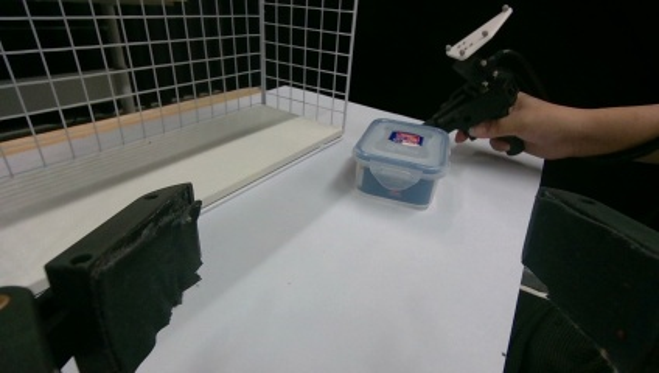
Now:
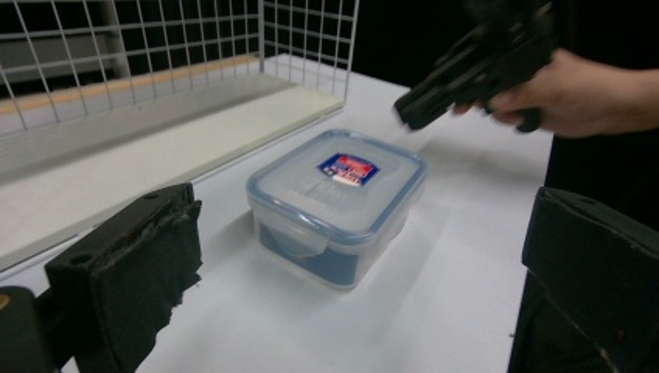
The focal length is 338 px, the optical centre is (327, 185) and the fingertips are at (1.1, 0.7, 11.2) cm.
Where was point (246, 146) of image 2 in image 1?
[250, 177]
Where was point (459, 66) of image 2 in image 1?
[452, 108]
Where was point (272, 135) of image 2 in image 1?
[274, 166]
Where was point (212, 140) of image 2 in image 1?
[218, 171]
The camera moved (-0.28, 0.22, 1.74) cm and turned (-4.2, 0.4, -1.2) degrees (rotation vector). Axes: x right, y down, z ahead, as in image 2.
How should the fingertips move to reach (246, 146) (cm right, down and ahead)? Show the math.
Match in image 1: (250, 177)
Lens distortion: small
With the camera's turn undone = (250, 177) rotated by (4.2, -0.4, 1.2) degrees = (248, 150)
Shift in y = 150 - 146 = 4 px, too small to triangulate
Estimated depth: about 33.0 cm
Right of the camera = (x - centre x) * depth / focal length = (246 - 327) * 33.0 / 338 = -7.9 cm
Down from the camera = (y - centre y) * depth / focal length = (146 - 185) * 33.0 / 338 = -3.8 cm
From the fingertips = (right, down, depth) - fingertips = (-7.9, -3.8, 33.0) - (1.1, 0.7, 11.2) = (-9.0, -4.5, 21.8) cm
Between the fingers? no
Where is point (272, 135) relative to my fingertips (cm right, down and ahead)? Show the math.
Match in image 1: (274, 166)
Lens distortion: small
With the camera's turn undone = (274, 166) rotated by (4.2, -0.4, 1.2) degrees = (272, 140)
Shift in y = 140 - 135 = 5 px, too small to triangulate
Estimated depth: about 35.8 cm
Right of the camera = (x - centre x) * depth / focal length = (272 - 327) * 35.8 / 338 = -5.8 cm
Down from the camera = (y - centre y) * depth / focal length = (135 - 185) * 35.8 / 338 = -5.3 cm
From the fingertips = (right, down, depth) - fingertips = (-5.8, -5.3, 35.8) - (1.1, 0.7, 11.2) = (-6.9, -6.0, 24.6) cm
Between the fingers? no
